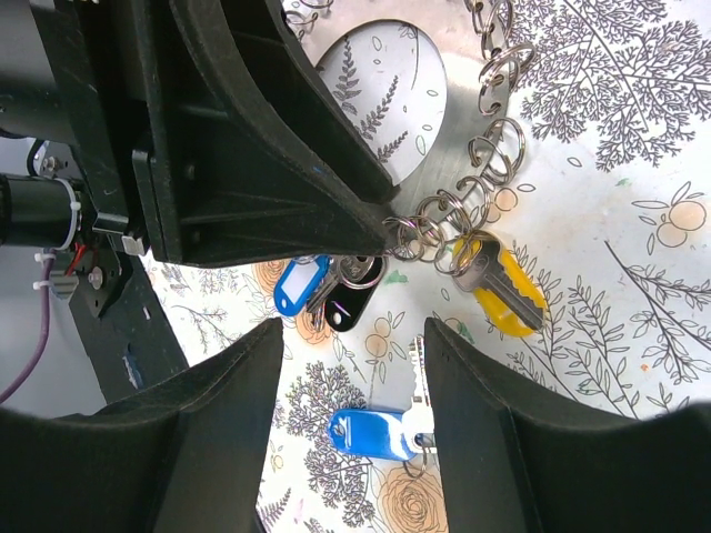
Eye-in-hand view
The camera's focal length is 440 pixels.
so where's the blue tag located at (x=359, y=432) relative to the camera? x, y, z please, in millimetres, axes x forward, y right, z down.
(212, 2, 78)
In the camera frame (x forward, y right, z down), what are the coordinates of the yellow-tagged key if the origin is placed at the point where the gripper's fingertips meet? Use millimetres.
(20, 63, -6)
